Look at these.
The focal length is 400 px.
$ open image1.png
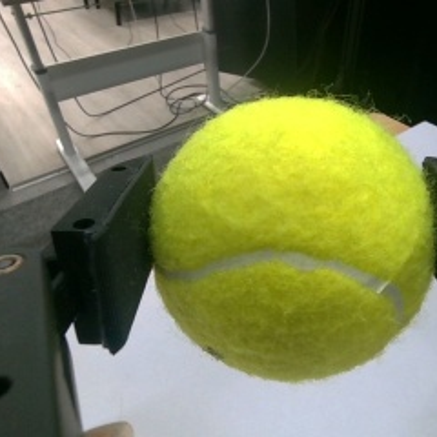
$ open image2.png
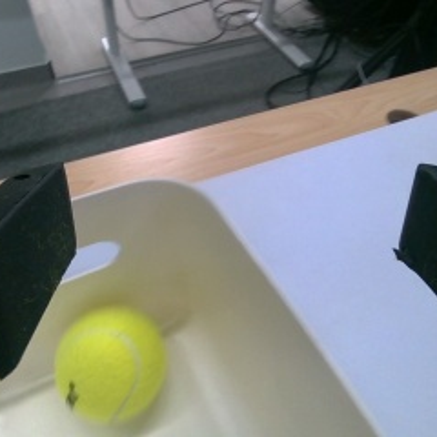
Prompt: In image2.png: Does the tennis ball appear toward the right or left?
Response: left

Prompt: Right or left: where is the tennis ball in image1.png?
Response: right

